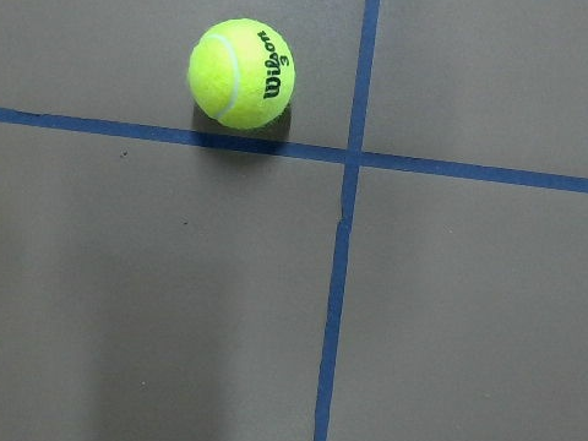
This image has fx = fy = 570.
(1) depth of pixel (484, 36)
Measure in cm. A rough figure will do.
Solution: 40 cm
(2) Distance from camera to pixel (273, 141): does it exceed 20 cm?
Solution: Yes
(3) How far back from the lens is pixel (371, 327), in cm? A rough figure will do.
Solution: 39 cm
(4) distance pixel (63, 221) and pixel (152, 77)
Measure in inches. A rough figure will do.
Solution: 5 in
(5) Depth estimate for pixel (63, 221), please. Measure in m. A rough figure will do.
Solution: 0.39 m
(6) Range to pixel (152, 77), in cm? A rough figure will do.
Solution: 40 cm
